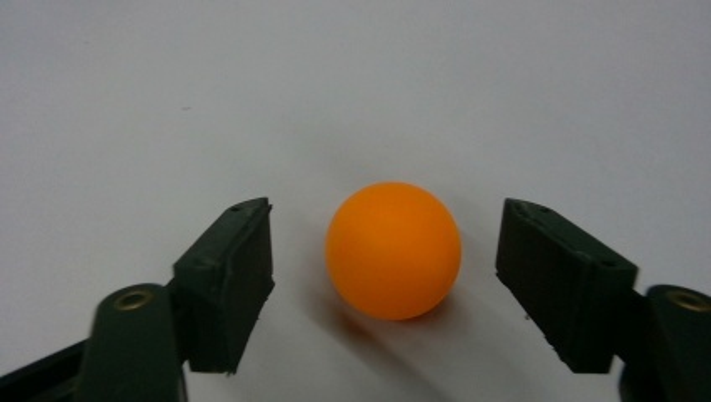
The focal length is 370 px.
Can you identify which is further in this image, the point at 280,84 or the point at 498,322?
the point at 280,84

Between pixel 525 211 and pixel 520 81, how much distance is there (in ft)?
0.355

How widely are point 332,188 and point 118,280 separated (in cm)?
8.0

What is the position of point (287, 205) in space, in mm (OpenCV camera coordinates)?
(-25, 2, 136)

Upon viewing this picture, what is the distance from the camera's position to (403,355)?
4.49 inches

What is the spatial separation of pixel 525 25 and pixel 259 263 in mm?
187

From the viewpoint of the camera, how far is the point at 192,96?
15.8cm

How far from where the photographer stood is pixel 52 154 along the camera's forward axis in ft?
0.462

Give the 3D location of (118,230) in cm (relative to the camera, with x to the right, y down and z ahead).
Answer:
(-8.4, 1.1, 12.9)

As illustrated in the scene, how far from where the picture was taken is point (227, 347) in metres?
0.064

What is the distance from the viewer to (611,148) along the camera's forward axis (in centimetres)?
15.6

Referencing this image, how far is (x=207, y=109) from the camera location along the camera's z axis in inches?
6.08

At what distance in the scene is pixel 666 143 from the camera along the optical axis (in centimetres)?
15.9

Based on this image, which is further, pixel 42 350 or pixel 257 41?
pixel 257 41

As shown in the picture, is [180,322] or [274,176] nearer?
[180,322]

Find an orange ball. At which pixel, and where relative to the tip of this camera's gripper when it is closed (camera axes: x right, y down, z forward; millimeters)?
(394, 250), offset (1, 6, -19)

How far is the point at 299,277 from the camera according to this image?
124mm

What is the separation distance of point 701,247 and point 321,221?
0.144 meters
